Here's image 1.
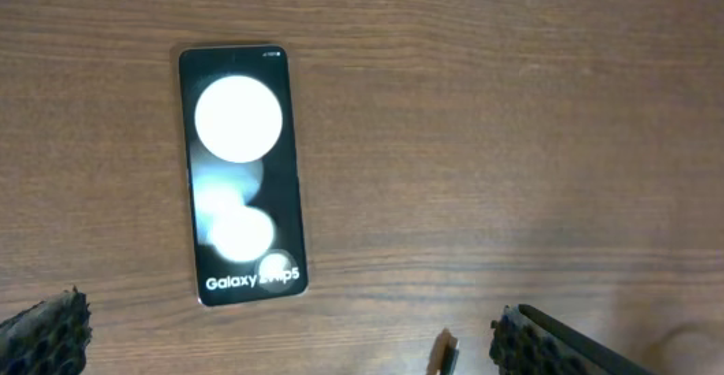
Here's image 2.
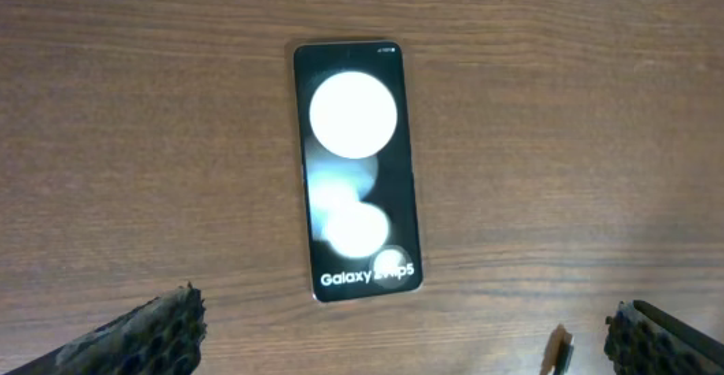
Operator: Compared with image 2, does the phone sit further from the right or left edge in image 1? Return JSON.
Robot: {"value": "right"}
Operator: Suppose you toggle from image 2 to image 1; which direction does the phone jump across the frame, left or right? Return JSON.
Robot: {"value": "left"}
